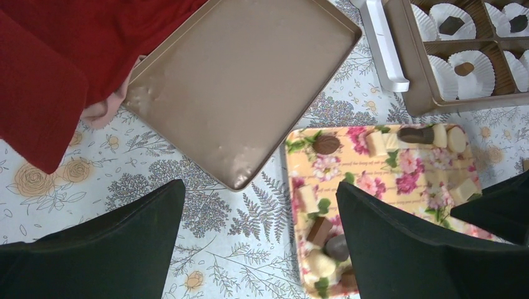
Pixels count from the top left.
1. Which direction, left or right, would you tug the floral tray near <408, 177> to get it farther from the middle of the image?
right
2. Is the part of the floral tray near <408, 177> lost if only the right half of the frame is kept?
no
